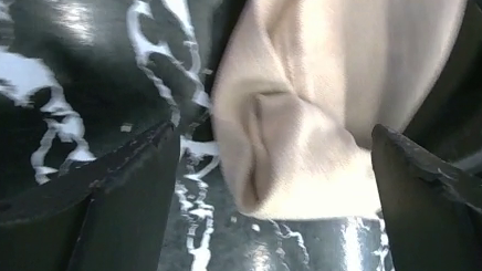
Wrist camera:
the beige napkin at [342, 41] sideways distance from gripper = right 32mm
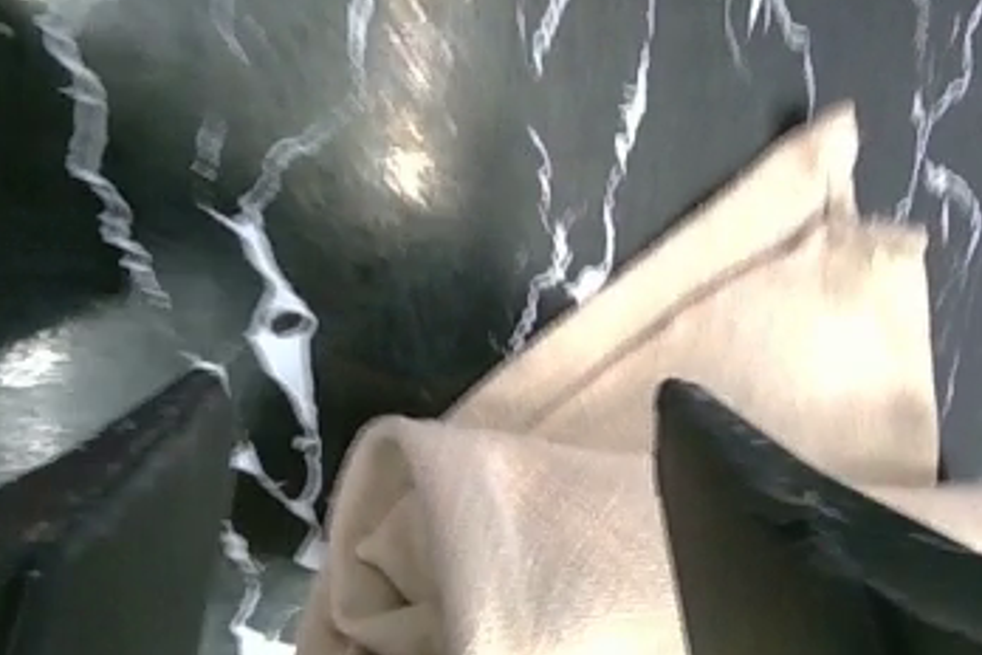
the beige napkin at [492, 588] sideways distance from gripper = right 7mm
